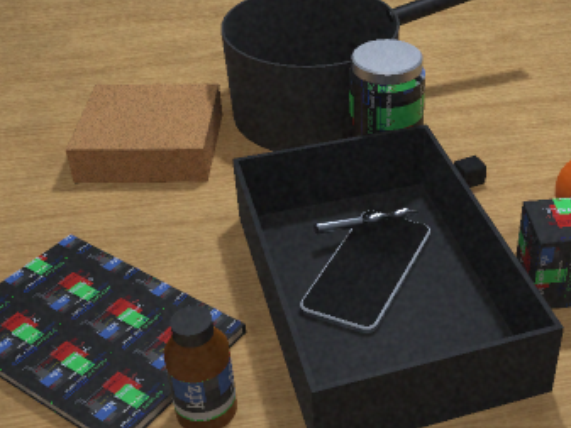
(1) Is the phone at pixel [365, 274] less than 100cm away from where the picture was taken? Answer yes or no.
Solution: yes
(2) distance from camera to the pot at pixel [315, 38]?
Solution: 110.7cm
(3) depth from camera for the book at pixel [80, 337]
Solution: 78.1cm
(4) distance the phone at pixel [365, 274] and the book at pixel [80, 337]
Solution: 25.2cm
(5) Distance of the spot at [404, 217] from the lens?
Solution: 87.1cm
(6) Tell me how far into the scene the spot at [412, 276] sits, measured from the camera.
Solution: 82.1cm
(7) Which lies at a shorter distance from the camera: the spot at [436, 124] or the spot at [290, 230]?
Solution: the spot at [290, 230]
